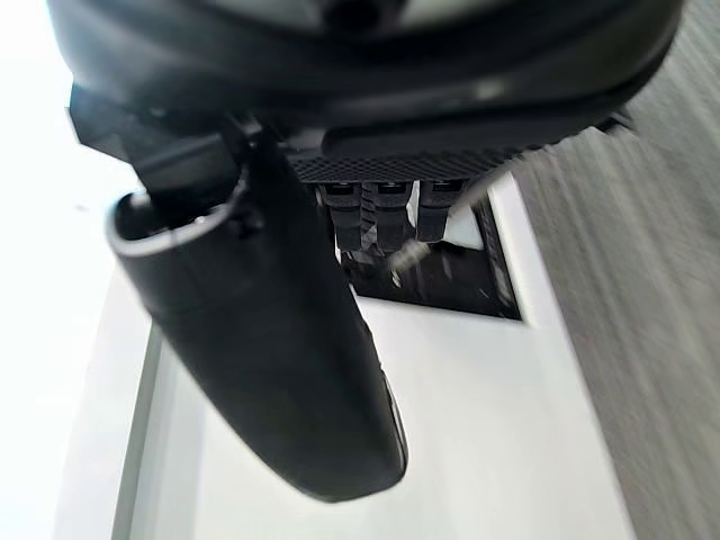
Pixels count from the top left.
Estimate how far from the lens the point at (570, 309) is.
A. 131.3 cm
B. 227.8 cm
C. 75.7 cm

C. 75.7 cm

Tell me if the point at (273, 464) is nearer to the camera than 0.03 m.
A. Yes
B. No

B. No

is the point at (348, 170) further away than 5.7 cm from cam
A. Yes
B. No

A. Yes

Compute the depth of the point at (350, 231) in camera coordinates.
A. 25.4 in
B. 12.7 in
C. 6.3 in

C. 6.3 in

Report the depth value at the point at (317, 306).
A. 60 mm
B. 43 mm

A. 60 mm

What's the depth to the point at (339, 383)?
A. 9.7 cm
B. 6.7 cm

B. 6.7 cm

